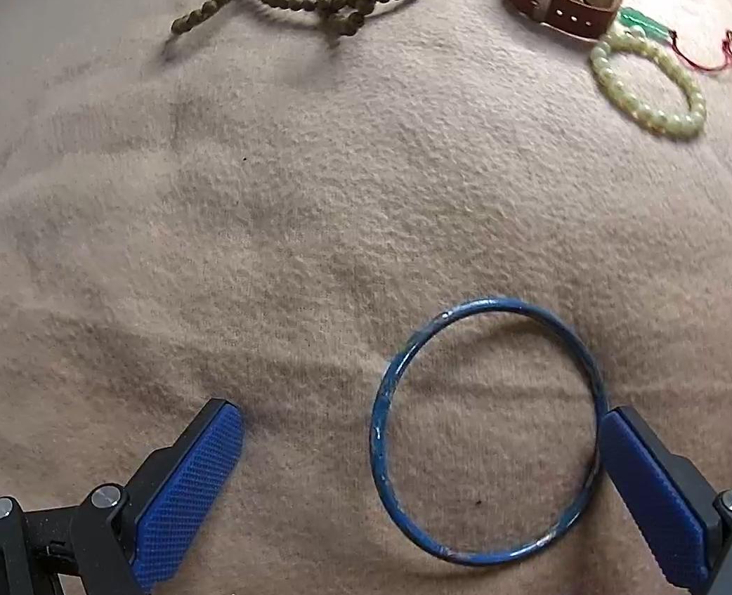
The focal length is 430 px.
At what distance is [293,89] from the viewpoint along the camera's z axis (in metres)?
0.14

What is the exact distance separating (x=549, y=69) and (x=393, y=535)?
171 mm

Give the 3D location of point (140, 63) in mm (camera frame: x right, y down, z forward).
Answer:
(-105, -103, 157)

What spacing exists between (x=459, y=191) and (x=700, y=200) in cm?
9.5

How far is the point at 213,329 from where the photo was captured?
0.12m

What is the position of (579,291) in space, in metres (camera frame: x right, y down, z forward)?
(0.061, -0.002, 0.115)

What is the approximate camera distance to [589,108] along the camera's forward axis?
0.449 feet

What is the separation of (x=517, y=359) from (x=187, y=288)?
96mm

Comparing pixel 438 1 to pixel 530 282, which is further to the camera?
pixel 438 1

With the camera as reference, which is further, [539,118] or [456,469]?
[539,118]

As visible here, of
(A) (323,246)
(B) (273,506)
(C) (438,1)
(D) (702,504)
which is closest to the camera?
(D) (702,504)

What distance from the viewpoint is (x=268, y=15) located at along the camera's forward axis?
0.16 metres

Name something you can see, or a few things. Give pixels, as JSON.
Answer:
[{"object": "thin blue bangle", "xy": [485, 431]}]

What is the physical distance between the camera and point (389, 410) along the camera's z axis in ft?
0.36

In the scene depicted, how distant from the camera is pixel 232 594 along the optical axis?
0.09 meters

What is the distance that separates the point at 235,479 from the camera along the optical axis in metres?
0.10

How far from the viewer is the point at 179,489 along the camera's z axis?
0.08 metres

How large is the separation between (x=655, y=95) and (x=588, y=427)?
143 mm
